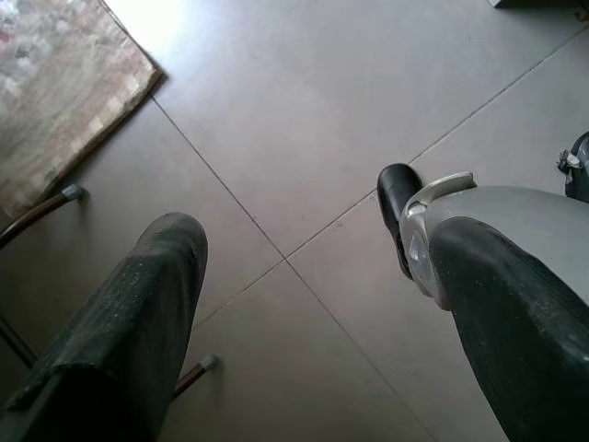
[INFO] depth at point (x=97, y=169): 696 millimeters
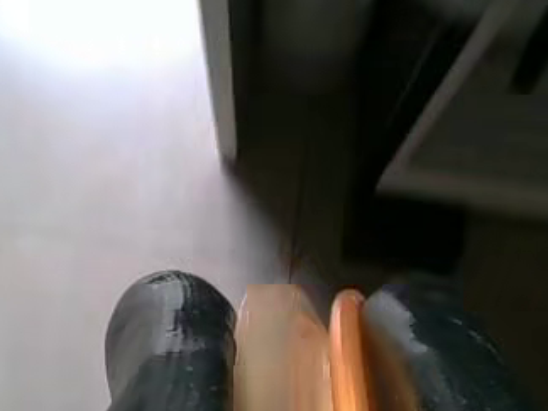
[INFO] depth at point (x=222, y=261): 739 millimeters
